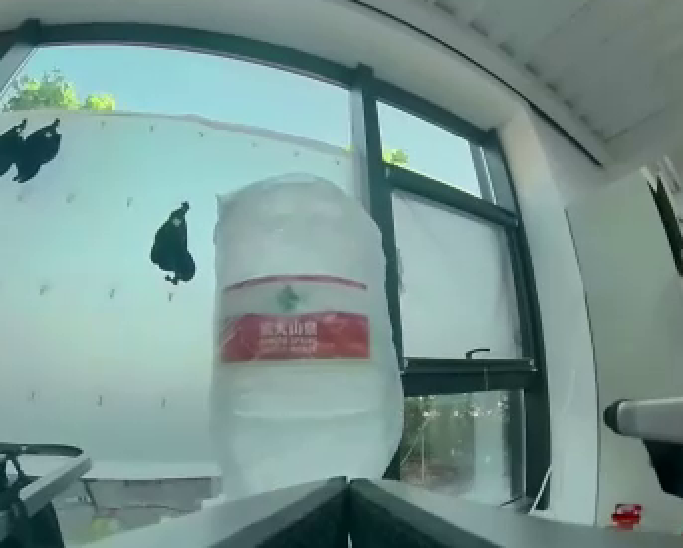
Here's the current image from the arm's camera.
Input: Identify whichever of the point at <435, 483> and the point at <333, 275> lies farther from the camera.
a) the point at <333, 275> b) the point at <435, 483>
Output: b
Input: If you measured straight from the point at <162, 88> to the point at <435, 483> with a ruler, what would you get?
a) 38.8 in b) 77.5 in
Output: b
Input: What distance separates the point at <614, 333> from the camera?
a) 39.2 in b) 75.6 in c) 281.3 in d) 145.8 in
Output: a
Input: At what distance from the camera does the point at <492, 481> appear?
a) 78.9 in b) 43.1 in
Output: b
